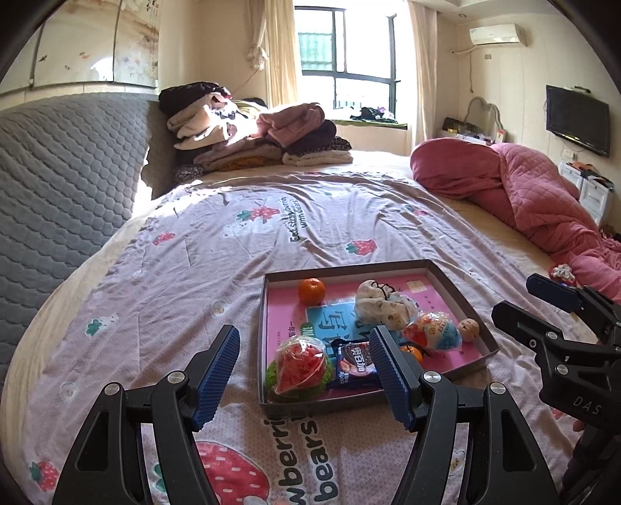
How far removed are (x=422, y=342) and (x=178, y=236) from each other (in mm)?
570

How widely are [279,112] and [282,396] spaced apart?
1.255 metres

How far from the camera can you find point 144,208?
2.534ft

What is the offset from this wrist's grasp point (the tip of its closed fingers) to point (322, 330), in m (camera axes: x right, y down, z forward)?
(0.021, 0.054, 0.191)

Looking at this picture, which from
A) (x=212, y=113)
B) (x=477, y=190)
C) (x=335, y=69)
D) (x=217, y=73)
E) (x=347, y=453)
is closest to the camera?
(x=347, y=453)

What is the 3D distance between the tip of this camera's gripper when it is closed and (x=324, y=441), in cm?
15.6

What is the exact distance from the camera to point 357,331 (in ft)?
1.030

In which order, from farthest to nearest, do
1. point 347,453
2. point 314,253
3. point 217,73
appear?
point 217,73, point 314,253, point 347,453

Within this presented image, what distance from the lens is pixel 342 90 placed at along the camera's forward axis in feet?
8.995

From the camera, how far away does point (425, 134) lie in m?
2.321

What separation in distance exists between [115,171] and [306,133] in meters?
0.902

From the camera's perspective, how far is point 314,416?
22.1 centimetres

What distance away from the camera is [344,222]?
58.9 centimetres

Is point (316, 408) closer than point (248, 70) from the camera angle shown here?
Yes

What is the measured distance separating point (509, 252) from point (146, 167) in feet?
4.609

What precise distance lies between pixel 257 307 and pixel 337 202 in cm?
44.4

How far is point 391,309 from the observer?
0.906 ft

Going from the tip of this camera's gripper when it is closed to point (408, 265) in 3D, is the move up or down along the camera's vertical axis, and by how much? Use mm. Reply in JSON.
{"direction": "up", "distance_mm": 37}

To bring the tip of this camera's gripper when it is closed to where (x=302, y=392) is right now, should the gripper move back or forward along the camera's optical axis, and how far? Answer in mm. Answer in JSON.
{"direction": "forward", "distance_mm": 85}

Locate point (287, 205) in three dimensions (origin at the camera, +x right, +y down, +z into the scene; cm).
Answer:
(-5.5, -17.6, 67.4)

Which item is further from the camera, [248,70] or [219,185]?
[248,70]

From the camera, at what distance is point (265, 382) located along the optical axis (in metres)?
0.236

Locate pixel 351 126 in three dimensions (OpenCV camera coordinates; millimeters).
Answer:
(535, -1679, 2495)

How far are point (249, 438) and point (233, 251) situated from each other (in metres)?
0.372

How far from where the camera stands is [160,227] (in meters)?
0.588

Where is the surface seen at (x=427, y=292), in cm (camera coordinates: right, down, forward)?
(20.6, 4.4, 37.2)

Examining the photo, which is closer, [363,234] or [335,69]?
[363,234]
